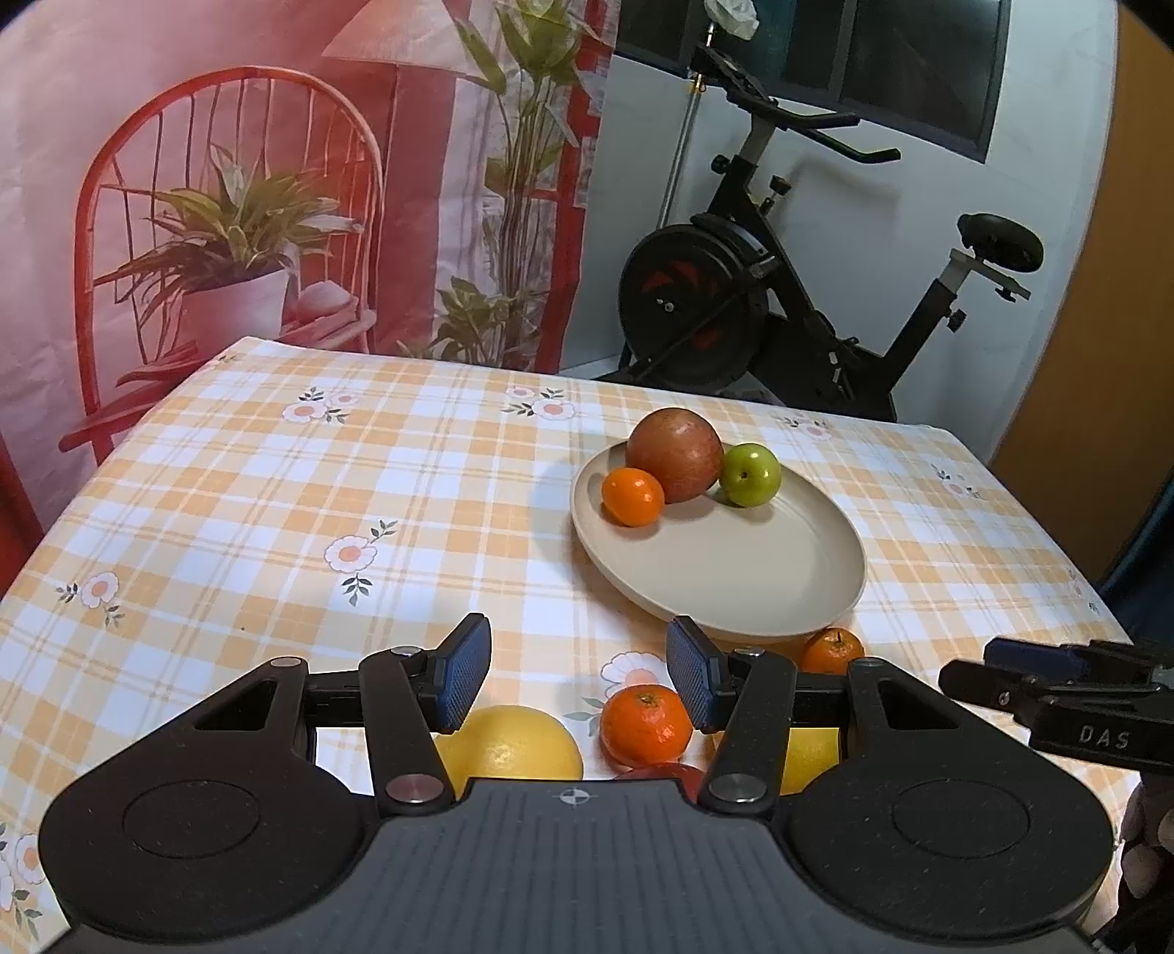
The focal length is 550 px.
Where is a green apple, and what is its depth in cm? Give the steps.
Location: (752, 472)
Edges: (745, 506), (757, 443)
Apparent span = √((757 − 745)² + (506 − 443)²) = 64 px
Physical span ≈ 4.5 cm
Distance = focal length × physical span ÷ apparent span = 550 × 4.5 ÷ 64 = 38.7 cm
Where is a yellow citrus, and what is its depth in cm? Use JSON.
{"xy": [499, 740], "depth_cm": 17.6}
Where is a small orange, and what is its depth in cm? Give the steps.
Location: (633, 494)
Edges: (601, 487), (663, 507)
Apparent span = √((663 − 601)² + (507 − 487)²) = 65 px
Physical span ≈ 4.0 cm
Distance = focal length × physical span ÷ apparent span = 550 × 4.0 ÷ 65 = 33.8 cm
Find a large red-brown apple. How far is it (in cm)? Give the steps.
Location: (674, 445)
Edges: (642, 419), (711, 485)
Apparent span = √((711 − 642)² + (485 − 419)²) = 95 px
Physical span ≈ 6.3 cm
Distance = focal length × physical span ÷ apparent span = 550 × 6.3 ÷ 95 = 36.5 cm
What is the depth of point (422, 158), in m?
0.630
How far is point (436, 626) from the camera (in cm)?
27.2
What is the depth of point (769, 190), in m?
1.145
